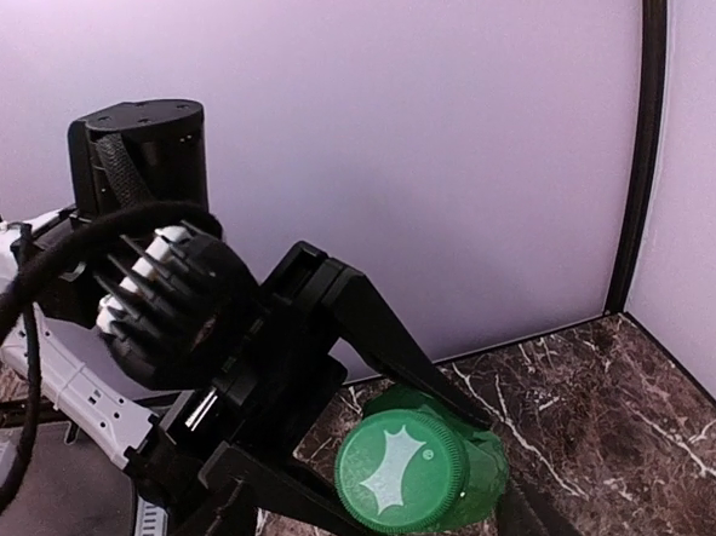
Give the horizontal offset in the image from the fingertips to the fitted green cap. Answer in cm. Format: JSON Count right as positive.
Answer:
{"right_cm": 0.5}
